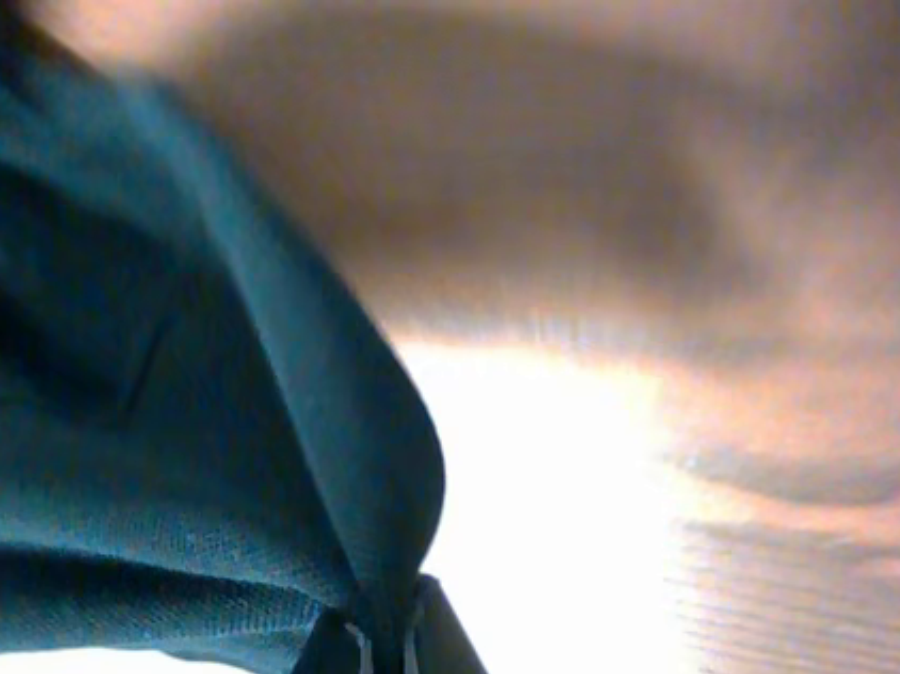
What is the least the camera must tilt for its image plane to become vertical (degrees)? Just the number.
73

